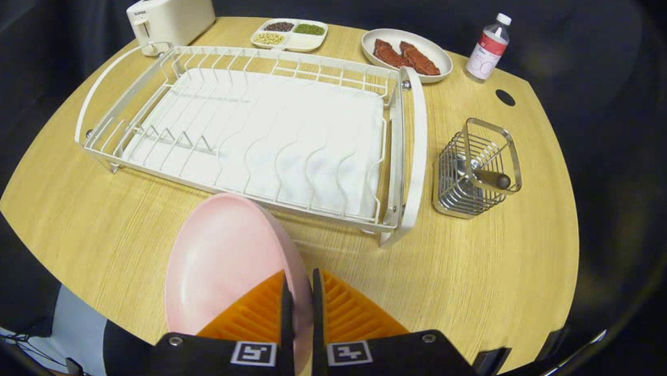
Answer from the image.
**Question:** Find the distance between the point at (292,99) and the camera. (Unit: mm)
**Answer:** 365 mm

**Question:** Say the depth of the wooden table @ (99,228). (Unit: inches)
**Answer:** 9.6 in

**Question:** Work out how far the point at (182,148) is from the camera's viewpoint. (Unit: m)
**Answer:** 0.309 m

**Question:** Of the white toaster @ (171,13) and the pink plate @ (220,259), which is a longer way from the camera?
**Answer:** The white toaster

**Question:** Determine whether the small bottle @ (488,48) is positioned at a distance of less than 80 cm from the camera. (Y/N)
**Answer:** Y

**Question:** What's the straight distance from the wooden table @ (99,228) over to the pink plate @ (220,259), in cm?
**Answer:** 21.4 cm

